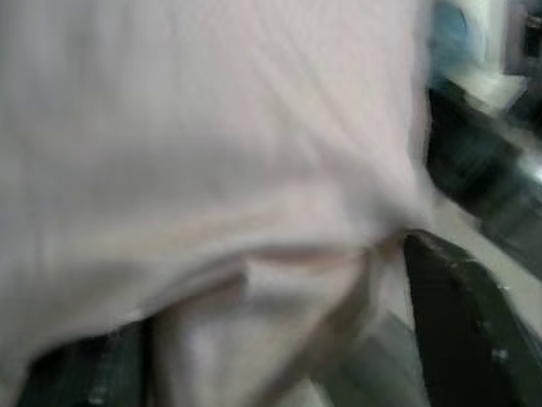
From the lens, the spot at (262, 162) is about 8 cm away.
Taking depth into account, the spot at (80, 281) and the spot at (472, 295) are 6 cm apart.
From where the picture was taken, the spot at (236, 107) is about 8 cm away.
